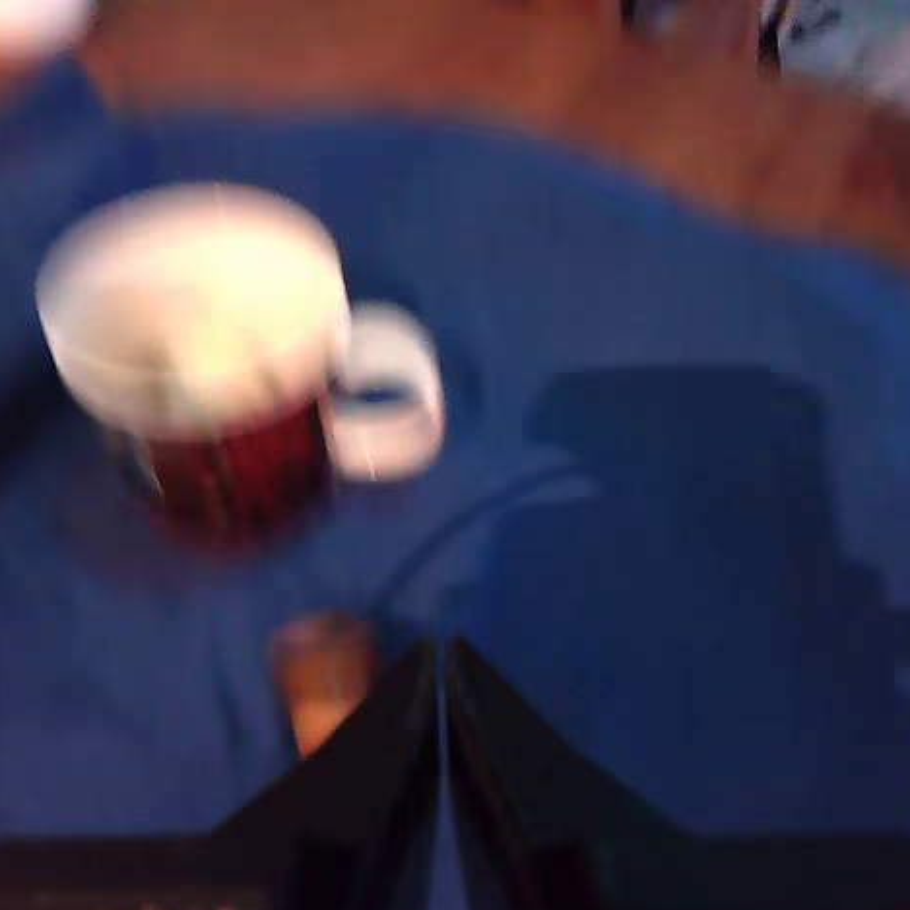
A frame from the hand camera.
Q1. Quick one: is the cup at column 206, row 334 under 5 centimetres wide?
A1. no

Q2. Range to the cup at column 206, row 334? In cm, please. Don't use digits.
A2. twenty-eight centimetres

